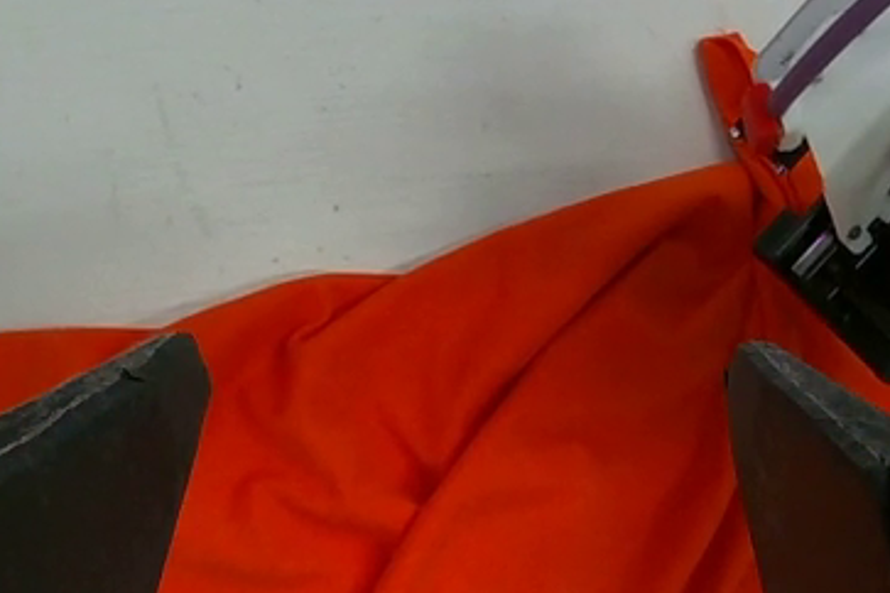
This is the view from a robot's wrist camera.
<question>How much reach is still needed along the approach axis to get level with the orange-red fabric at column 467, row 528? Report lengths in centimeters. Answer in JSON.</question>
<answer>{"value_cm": 6.9}</answer>
